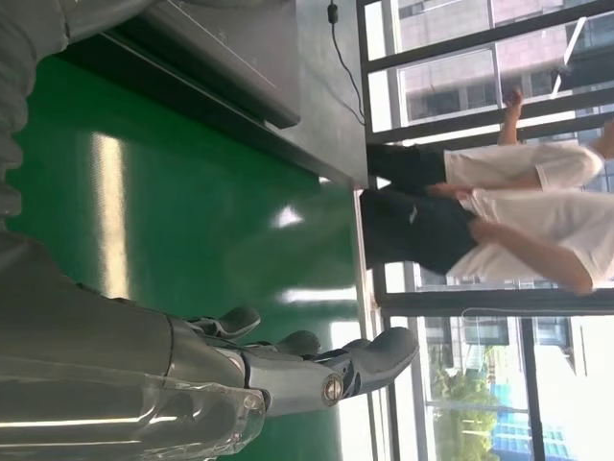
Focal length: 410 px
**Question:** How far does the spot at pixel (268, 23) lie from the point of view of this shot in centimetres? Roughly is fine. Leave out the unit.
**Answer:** 35

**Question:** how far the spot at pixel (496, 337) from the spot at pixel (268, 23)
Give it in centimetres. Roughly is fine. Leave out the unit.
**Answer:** 249

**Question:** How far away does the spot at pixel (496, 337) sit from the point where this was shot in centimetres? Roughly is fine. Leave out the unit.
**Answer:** 241

